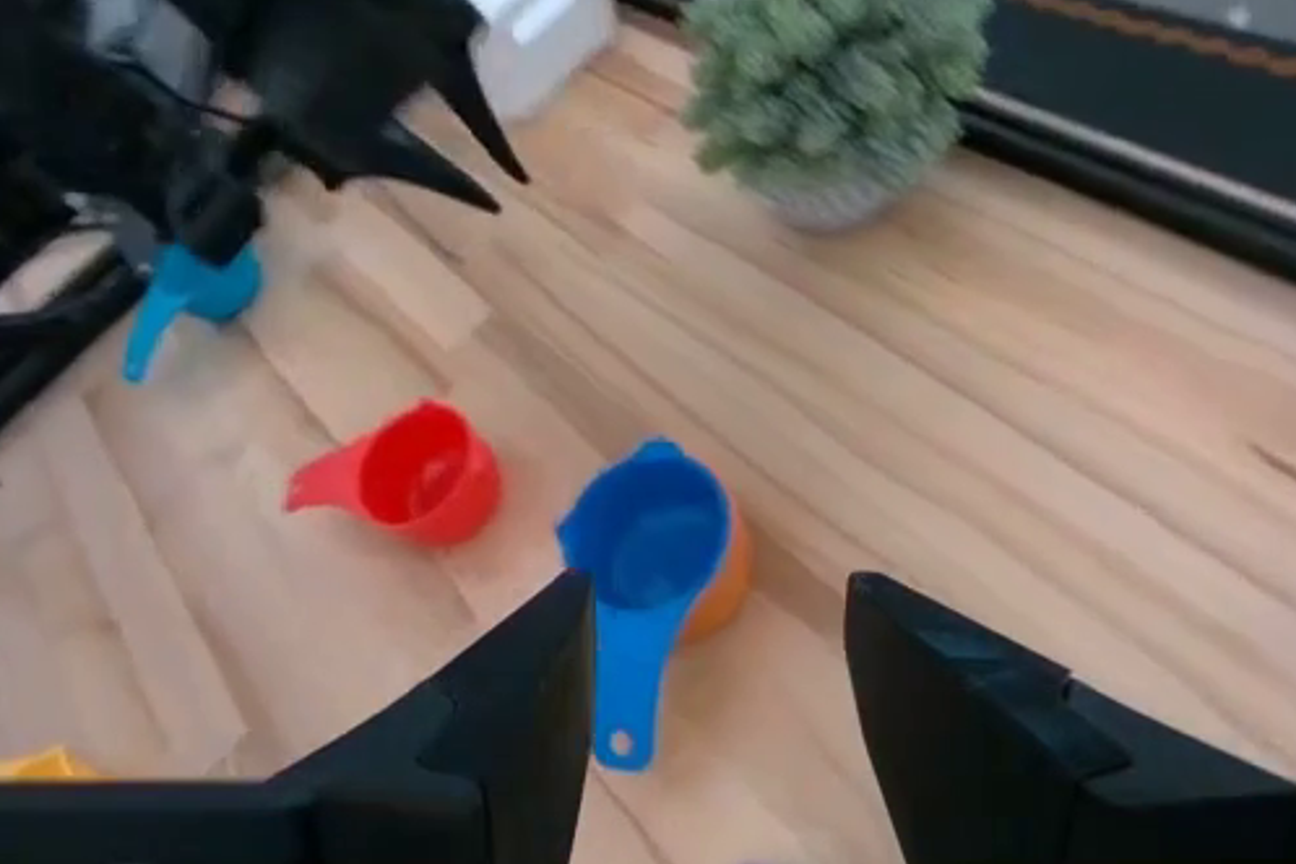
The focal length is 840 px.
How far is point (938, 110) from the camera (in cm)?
41.8
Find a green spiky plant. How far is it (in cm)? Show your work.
Pixel: (834, 63)
Endpoints: (696, 87), (977, 87)
Apparent size = 977 - 696 = 281 px
Real size ≈ 14.0 cm
Depth = focal length * real size / apparent size = 840 * 14.0 / 281 = 41.9 cm
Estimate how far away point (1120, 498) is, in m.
0.38
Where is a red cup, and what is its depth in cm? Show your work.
Pixel: (412, 477)
Endpoints: (339, 450), (498, 490)
Apparent size = sqrt((498 - 339)^2 + (490 - 450)^2) = 164 px
Real size ≈ 9.8 cm
Depth = focal length * real size / apparent size = 840 * 9.8 / 164 = 50.2 cm
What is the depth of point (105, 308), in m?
0.71
